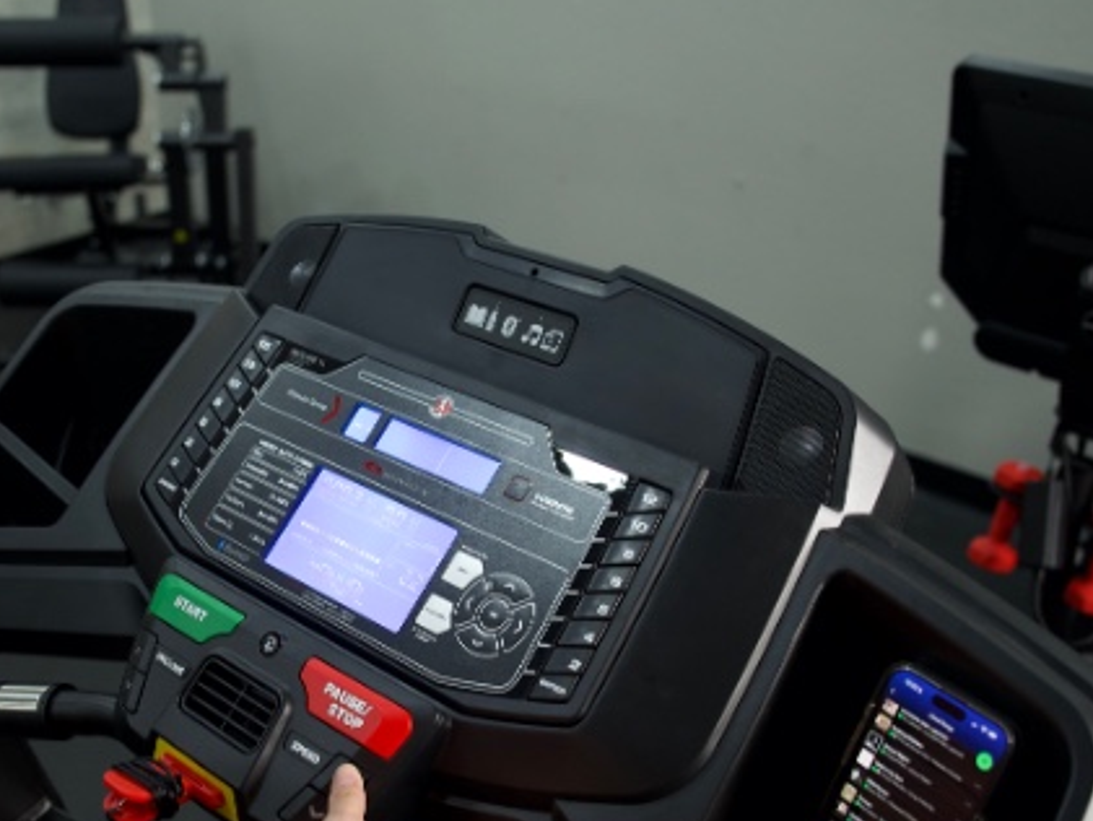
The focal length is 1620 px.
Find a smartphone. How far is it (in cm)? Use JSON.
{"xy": [907, 796], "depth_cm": 97.6}
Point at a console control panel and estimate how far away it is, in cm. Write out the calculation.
Position in the image: (416, 520)
Edge pixels: (183, 427), (634, 598)
Size in the image = sqrt((634 - 183)^2 + (598 - 427)^2) = 482 px
Actual size ≈ 32.8 cm
Distance = focal length * actual size / size in the image = 1620 * 32.8 / 482 = 110.2 cm
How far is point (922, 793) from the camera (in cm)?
97.0
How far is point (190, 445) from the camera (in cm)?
120.6
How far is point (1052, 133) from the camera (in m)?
1.640
